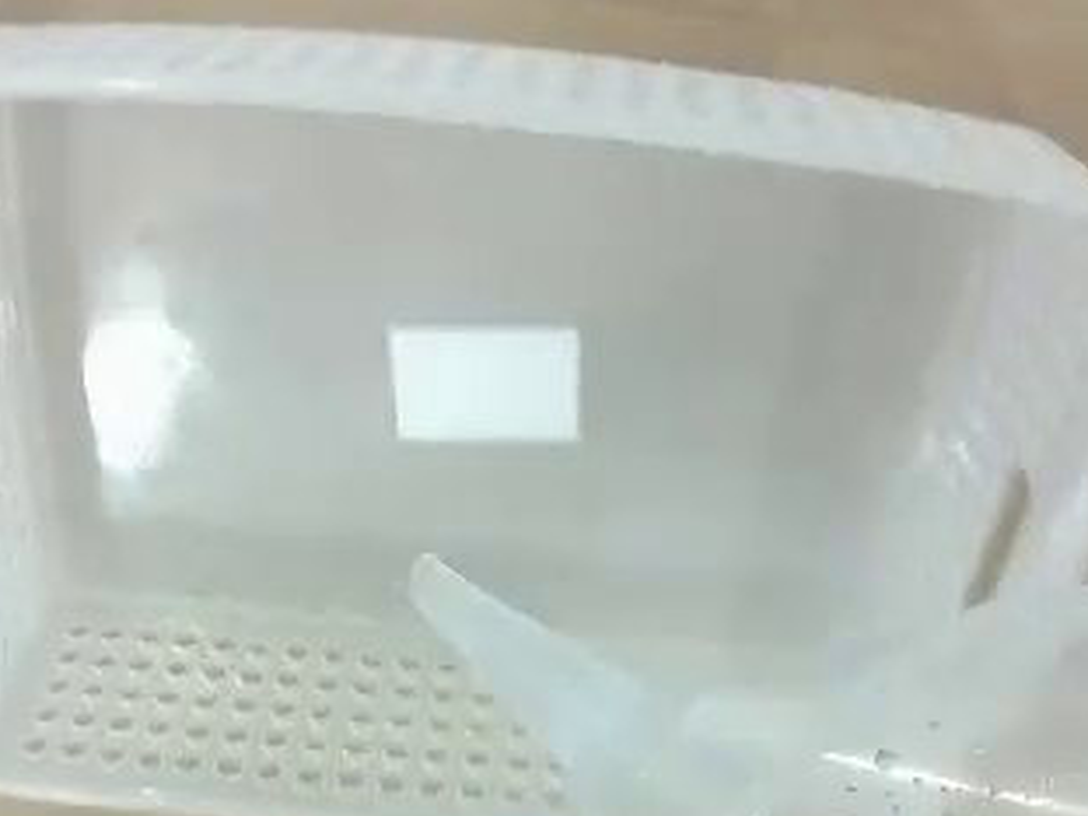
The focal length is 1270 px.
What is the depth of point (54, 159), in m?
0.298
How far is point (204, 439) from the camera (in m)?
0.355
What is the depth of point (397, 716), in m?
0.380
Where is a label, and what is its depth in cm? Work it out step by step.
Pixel: (484, 379)
Edges: (393, 383), (578, 383)
Size in pixels = 578 - 393 = 185 px
Actual size ≈ 5.1 cm
Distance from the camera = focal length · actual size / size in pixels = 1270 · 5.1 / 185 = 35.0 cm
